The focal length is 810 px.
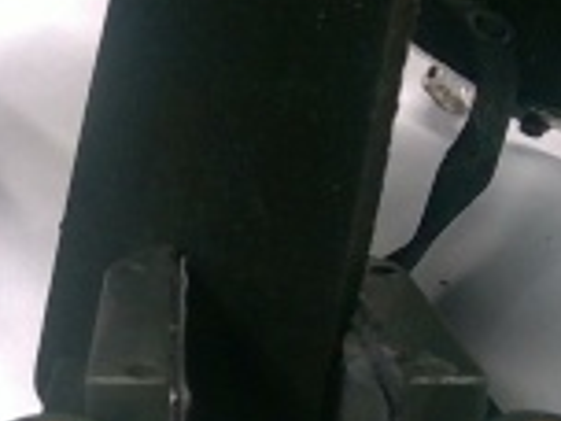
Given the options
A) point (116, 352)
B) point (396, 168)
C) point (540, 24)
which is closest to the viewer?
point (116, 352)

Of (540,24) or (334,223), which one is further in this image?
(540,24)

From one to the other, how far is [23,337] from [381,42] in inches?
5.21

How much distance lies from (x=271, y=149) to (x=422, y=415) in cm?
3.1

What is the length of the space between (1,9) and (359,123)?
238 mm

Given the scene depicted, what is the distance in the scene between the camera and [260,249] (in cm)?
8.5

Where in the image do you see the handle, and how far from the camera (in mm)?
(252, 193), 86 mm

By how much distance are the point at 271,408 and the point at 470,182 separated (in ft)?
0.258

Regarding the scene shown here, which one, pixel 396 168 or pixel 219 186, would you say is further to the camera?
pixel 396 168

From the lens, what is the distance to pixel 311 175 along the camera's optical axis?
8.0 cm

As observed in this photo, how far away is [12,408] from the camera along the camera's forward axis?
166 mm

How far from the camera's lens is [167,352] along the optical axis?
0.243 ft

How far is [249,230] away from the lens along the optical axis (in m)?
0.087

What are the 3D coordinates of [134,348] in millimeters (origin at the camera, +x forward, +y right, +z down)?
(74, -14, 13)

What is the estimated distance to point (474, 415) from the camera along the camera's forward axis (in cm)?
7.0

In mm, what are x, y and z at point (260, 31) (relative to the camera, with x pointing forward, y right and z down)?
(84, -2, -18)

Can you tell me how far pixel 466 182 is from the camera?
15.1 centimetres

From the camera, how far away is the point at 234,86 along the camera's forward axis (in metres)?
0.087
